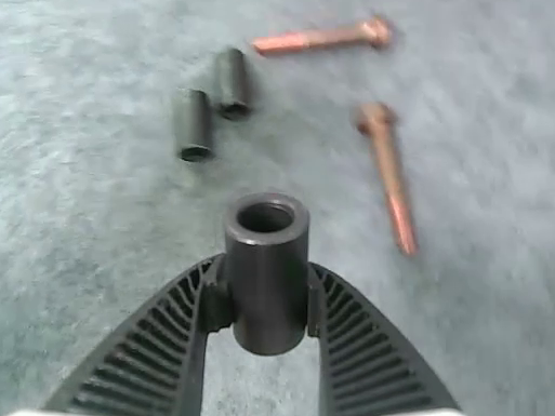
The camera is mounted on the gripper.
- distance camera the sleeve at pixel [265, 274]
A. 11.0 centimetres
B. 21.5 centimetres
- A
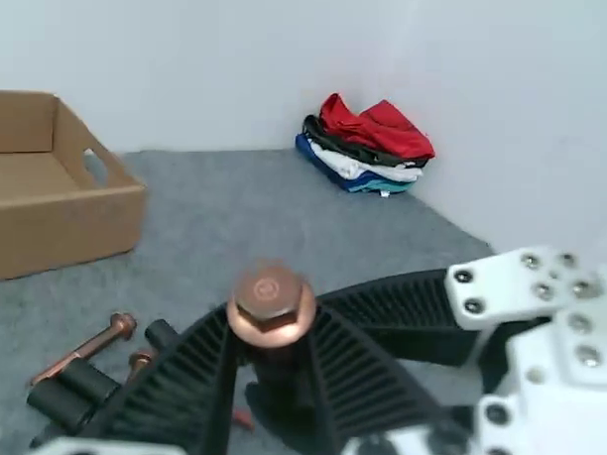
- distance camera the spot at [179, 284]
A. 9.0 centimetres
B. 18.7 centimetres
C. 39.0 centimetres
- C
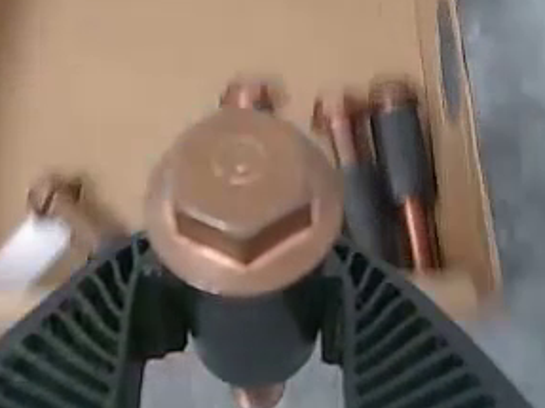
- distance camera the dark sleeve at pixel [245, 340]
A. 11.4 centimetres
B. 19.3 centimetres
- A
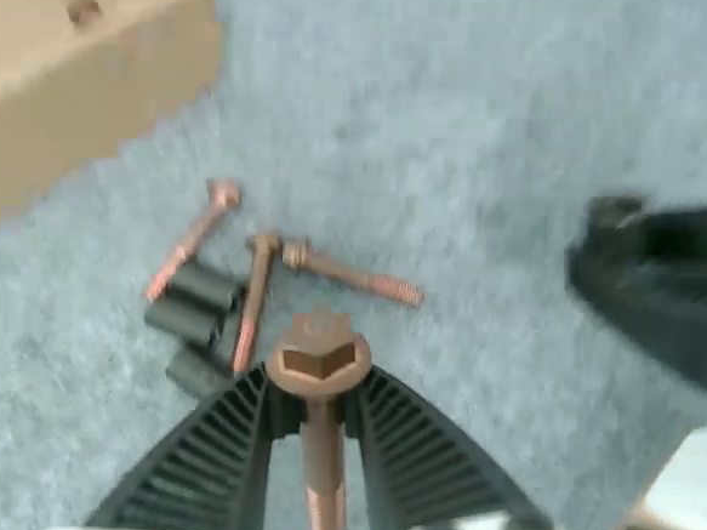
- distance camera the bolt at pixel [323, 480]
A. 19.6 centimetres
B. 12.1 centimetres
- B
